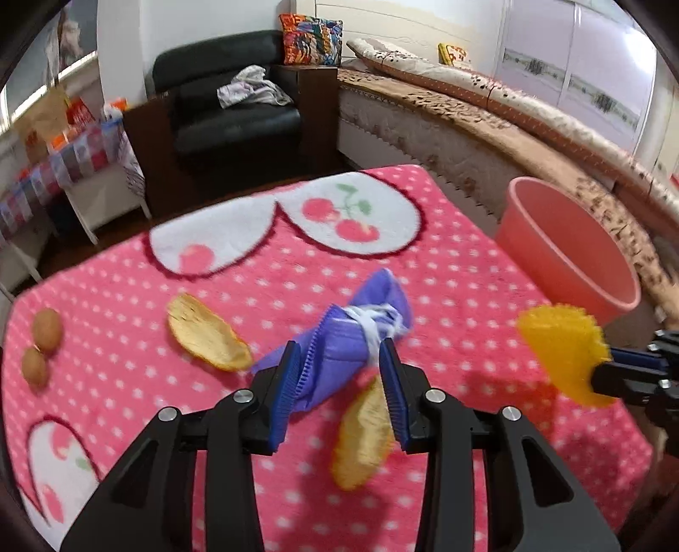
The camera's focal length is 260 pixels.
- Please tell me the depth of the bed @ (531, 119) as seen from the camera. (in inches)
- The bed @ (531, 119) sits about 20.7 in away.
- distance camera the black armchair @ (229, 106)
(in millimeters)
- Close to 906 mm.
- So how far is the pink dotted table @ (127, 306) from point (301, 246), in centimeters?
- I'd say 14.6 cm.
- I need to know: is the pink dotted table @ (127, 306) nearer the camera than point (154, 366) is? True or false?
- false
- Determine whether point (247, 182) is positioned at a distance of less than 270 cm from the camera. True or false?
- true
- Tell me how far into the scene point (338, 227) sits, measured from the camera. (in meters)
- Roughly 0.211 m from the viewpoint.
